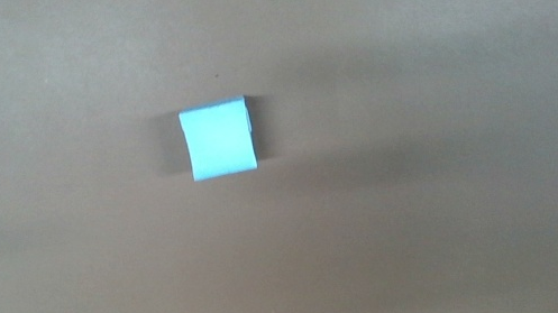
width of the blue block?
A) 1.5 inches
B) 3.4 inches
C) 2.2 inches
Answer: C)
